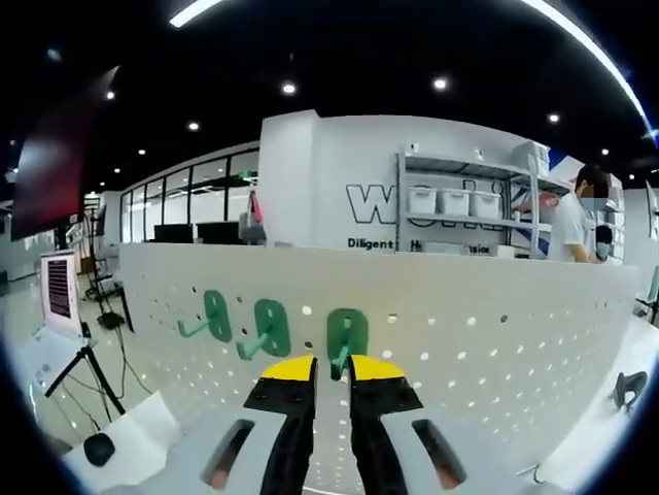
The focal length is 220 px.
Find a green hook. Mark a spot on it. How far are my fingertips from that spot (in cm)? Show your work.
Where the fingertips would meet: pixel (351, 344), depth ≈ 12.8 cm
Green hook: pixel (347, 336), depth ≈ 12.8 cm
Forward = object depth − fingertip depth = 12.8 − 12.8 = 0.0 cm
Right of the fingertips ≈ -0.2 cm
Down from the fingertips ≈ -0.5 cm
Distance = √(forward² + right² + down²) = √(0.0² + (-0.2)² + (-0.5)²) = 0.5 cm
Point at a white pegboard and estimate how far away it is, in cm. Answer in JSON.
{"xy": [494, 340], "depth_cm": 10.6}
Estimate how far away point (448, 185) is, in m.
2.186
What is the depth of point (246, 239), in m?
2.382
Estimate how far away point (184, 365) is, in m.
0.181
